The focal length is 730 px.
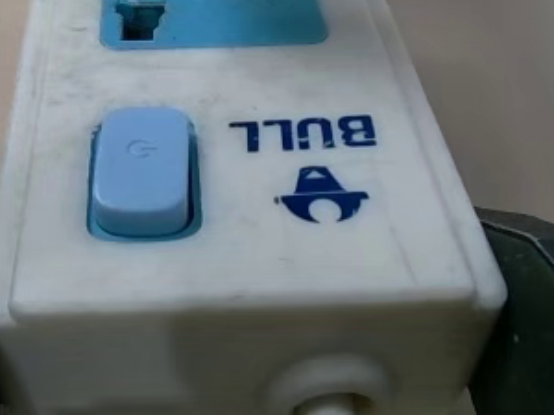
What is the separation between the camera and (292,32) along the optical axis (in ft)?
0.329

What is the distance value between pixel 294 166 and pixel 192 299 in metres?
0.021

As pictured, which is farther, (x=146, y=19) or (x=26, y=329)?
(x=146, y=19)

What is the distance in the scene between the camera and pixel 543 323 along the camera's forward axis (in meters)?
0.076

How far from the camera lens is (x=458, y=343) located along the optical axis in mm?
81

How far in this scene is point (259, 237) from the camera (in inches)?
3.05

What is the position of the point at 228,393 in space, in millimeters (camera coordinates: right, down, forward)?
(-6, 21, 83)

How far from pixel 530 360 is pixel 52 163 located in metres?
0.054

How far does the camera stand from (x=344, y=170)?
0.084 m

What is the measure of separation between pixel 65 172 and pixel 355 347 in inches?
1.45

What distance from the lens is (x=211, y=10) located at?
0.102 meters

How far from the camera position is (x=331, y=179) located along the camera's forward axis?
8.3 centimetres

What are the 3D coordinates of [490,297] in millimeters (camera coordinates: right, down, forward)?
(21, 9, 77)

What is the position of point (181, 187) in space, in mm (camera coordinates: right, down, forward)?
(-10, -2, 77)

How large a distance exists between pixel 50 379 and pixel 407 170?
0.045m

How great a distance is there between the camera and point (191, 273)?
0.074 m

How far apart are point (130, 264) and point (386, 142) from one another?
3.4cm

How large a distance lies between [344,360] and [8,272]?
36mm

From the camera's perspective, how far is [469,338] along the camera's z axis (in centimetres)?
8.0
